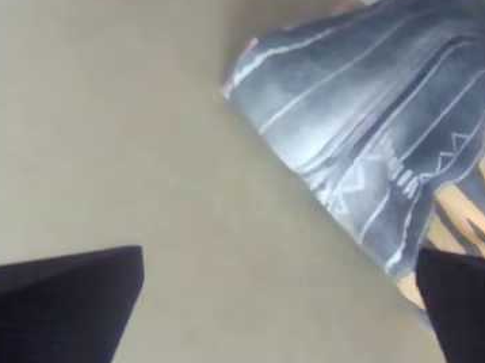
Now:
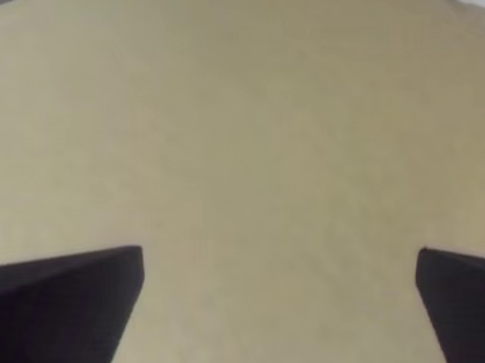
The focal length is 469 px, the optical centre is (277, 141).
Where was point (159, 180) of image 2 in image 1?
[36, 134]
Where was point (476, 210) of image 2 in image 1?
hidden
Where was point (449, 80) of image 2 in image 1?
hidden
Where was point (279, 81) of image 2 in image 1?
[187, 12]
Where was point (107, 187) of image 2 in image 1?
out of view
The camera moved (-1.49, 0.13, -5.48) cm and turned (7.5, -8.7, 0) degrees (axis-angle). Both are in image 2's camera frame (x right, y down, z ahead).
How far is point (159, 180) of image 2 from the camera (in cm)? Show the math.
Same point in image 1: (36, 134)
Lens distortion: too large to triangulate
Depth ≈ 28.6 cm
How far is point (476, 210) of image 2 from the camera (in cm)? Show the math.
Same point in image 1: hidden, so can't triangulate
Depth ≈ 35.2 cm
